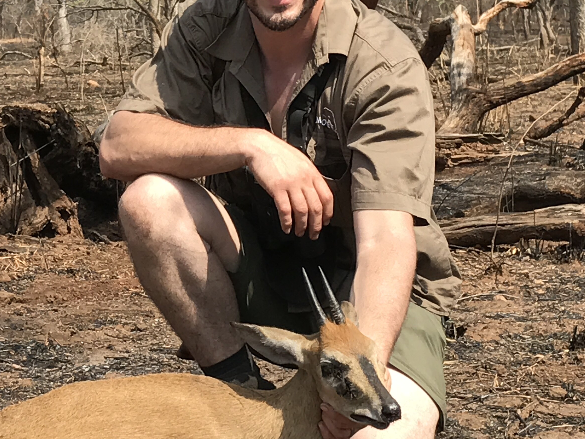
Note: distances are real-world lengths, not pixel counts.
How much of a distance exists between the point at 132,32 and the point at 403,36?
2634 centimetres

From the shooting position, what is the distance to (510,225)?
655cm

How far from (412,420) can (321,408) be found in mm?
505

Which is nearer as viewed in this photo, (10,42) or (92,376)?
(92,376)

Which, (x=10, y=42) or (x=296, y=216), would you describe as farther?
(x=10, y=42)

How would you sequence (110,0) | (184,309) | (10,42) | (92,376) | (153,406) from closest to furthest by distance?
(153,406) < (184,309) < (92,376) < (110,0) < (10,42)

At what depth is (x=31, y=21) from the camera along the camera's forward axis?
158 feet

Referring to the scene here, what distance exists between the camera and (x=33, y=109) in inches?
267

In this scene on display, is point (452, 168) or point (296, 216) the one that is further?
point (452, 168)

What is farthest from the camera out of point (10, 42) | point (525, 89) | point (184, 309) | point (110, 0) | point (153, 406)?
point (10, 42)

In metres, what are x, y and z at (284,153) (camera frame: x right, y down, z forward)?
(-0.02, -0.20, 3.39)

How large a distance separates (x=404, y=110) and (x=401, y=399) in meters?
0.90

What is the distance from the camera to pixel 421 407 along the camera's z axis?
3496 mm

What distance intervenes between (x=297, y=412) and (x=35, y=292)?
3110 mm

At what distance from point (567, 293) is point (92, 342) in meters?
2.48

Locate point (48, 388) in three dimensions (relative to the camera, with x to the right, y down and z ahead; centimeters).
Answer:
(-99, 69, 445)

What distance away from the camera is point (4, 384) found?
178 inches

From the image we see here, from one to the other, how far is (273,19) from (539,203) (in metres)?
3.70

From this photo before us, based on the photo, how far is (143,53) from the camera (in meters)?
14.8

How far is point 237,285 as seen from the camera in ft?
12.4

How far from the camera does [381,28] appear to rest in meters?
3.74

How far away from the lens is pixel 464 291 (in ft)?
19.5

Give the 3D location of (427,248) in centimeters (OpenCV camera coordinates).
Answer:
(45, 10, 373)
